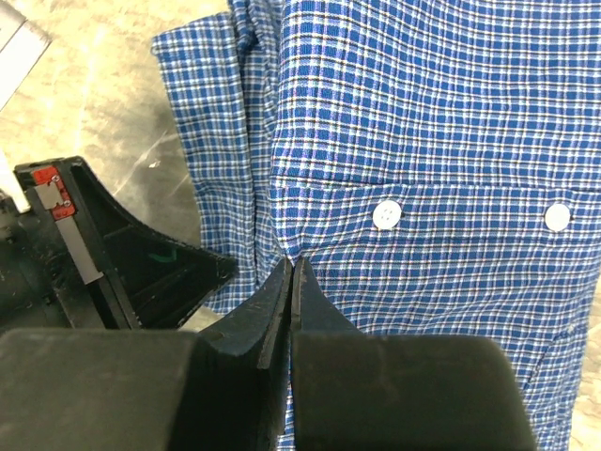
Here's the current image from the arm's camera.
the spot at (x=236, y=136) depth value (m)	0.223
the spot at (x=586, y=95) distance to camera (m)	0.182
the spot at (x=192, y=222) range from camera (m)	0.255
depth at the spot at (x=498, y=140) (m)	0.183
